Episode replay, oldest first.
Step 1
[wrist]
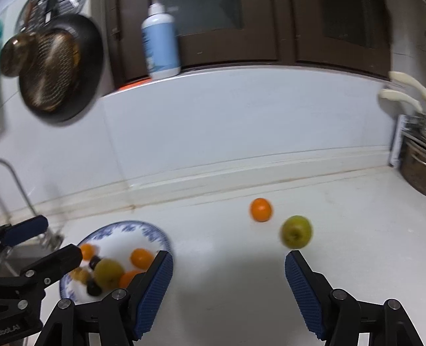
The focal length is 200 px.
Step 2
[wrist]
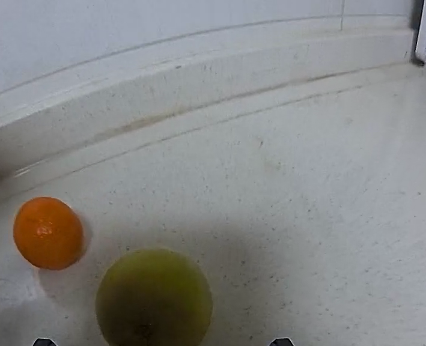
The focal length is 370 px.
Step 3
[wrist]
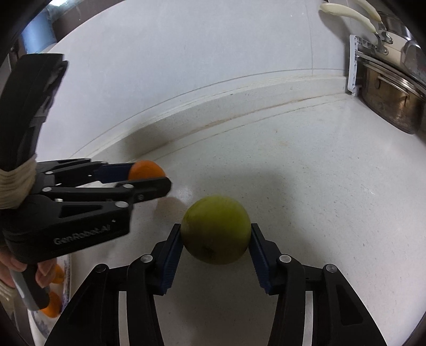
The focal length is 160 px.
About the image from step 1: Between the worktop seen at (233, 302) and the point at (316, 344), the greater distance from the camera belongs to the worktop seen at (233, 302).
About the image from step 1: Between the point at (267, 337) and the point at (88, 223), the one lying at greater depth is the point at (88, 223).
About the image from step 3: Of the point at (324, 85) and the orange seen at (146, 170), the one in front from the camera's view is the orange seen at (146, 170).
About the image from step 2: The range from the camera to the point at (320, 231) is 0.209 m.
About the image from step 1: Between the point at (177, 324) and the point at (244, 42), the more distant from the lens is the point at (244, 42).
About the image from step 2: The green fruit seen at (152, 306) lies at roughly 0.127 m from the camera.
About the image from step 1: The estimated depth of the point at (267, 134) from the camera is 0.402 m.
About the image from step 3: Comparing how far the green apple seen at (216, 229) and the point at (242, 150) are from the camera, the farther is the point at (242, 150).
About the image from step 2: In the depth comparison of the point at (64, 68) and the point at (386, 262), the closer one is the point at (386, 262).
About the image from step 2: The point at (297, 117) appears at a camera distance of 0.307 m.
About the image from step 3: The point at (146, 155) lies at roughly 0.241 m from the camera.
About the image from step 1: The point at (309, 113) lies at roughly 0.386 m from the camera.
